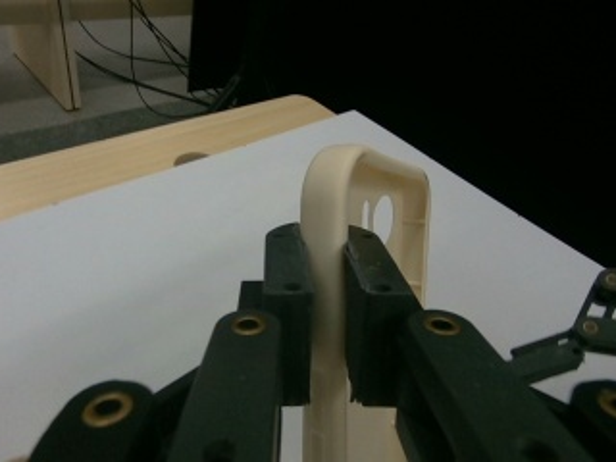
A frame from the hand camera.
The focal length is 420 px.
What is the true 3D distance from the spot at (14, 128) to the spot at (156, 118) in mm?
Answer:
About 495mm
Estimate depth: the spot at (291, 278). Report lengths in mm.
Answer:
About 83mm
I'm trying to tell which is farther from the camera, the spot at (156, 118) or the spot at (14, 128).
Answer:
The spot at (156, 118)
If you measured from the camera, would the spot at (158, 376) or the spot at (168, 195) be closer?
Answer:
The spot at (158, 376)
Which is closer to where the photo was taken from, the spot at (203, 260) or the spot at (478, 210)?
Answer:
The spot at (203, 260)
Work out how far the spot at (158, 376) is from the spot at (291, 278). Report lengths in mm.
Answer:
About 205mm
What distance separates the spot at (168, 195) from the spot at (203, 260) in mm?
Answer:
About 83mm
